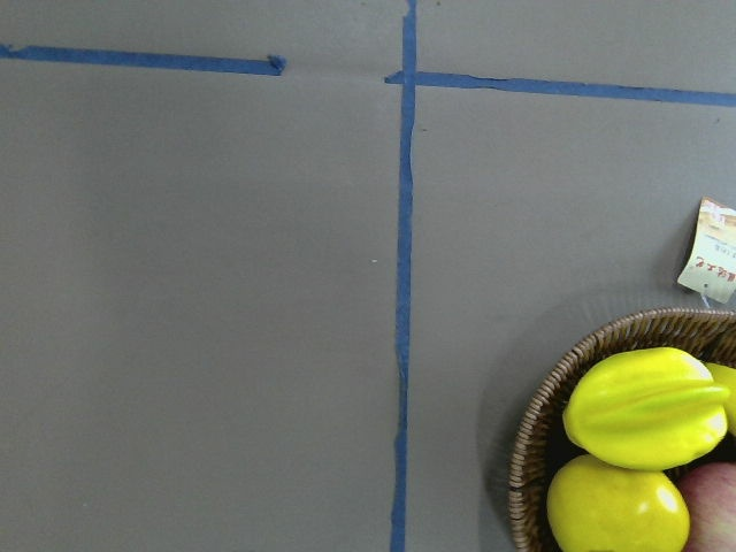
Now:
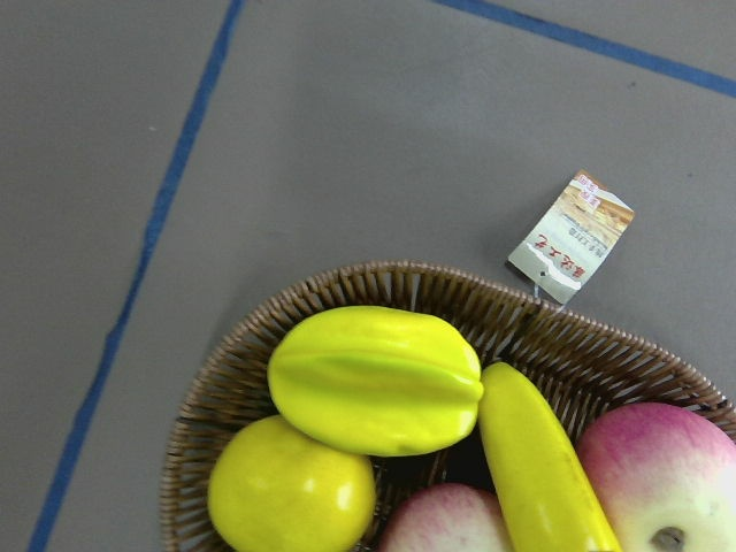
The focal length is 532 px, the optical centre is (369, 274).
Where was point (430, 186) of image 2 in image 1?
[602, 242]
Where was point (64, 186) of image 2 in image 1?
[318, 331]
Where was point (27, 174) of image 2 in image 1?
[282, 331]
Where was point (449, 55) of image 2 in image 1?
[582, 135]
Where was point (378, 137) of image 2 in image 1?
[552, 215]
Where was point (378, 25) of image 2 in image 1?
[523, 126]
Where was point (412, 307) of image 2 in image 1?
[642, 344]
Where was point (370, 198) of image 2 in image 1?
[561, 265]
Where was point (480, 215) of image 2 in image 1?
[644, 253]
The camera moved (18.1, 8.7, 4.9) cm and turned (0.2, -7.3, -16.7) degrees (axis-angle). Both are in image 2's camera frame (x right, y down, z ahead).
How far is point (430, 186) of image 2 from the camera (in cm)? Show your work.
Same point in image 1: (602, 242)
Lens distortion: small
Without the rotation = (602, 242) rotated by (-0.2, 7.3, 16.7) degrees = (686, 325)
Parallax in x = 686 − 430 = 256 px
Pixels from centre = 686 − 369 = 317 px
Depth = (focal length × move right − pixels from centre × move ahead) ÷ parallax = (532 × 18.1 − 317 × 4.9) ÷ 256 = (9629.2 − 1553.3) ÷ 256 = 8075.9 ÷ 256 = 31.5 cm
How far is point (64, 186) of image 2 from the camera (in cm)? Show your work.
Same point in image 1: (318, 331)
Lens distortion: small
Without the rotation = (318, 331) rotated by (-0.2, 7.3, 16.7) degrees = (371, 325)
Parallax in x = 371 − 64 = 307 px
Pixels from centre = 371 − 369 = 2 px
Depth = (focal length × move right − pixels from centre × move ahead) ÷ parallax = (532 × 18.1 − 2 × 4.9) ÷ 307 = (9629.2 − 9.8) ÷ 307 = 9619.4 ÷ 307 = 31.3 cm
